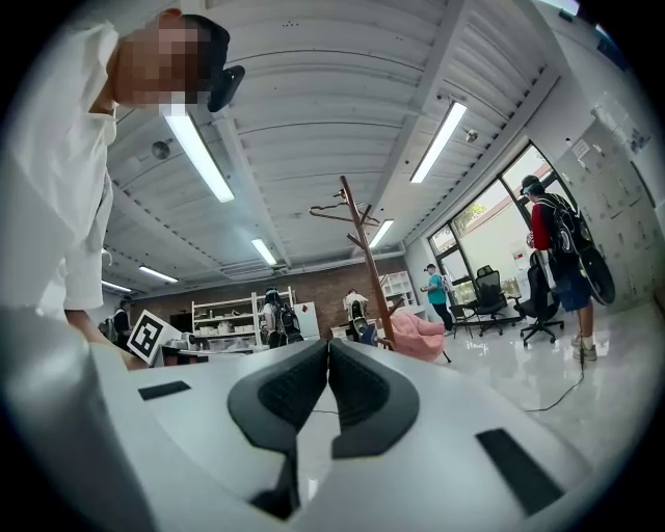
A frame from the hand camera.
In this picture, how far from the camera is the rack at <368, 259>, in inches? 24.6 inches.
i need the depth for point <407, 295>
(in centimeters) 454.9 centimeters.
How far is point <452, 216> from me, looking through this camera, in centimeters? 322.0 centimeters.
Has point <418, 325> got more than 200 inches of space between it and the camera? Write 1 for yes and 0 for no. 0
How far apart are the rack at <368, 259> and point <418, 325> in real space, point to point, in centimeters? 209.0 centimeters.
